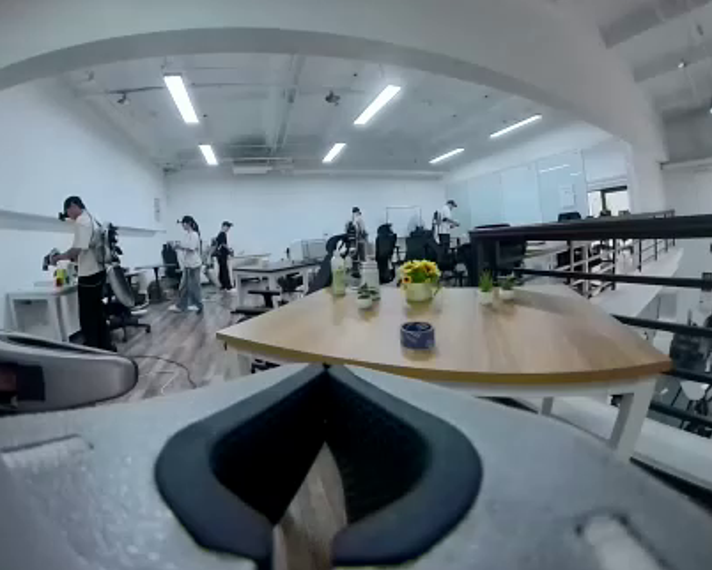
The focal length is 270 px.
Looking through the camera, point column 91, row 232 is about one hundred eighty-four centimetres away.
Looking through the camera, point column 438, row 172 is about five hundred eighty centimetres away.
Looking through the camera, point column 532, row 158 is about four hundred sixty centimetres away.
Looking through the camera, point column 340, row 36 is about one hundred six centimetres away.
